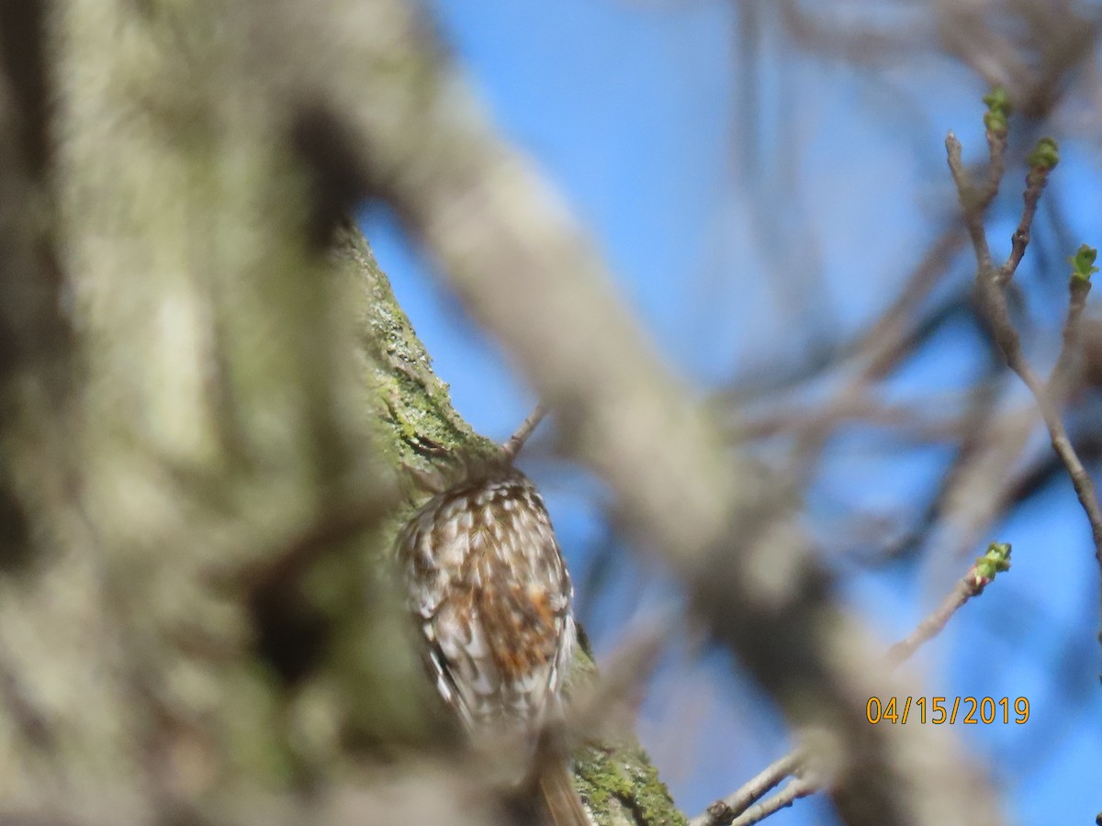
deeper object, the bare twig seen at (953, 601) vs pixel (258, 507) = The bare twig seen at (953, 601)
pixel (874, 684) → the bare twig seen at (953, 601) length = 16.3 centimetres
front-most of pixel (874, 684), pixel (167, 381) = Pixel (874, 684)
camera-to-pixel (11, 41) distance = 33.9 centimetres
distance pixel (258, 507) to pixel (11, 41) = 10.5 centimetres
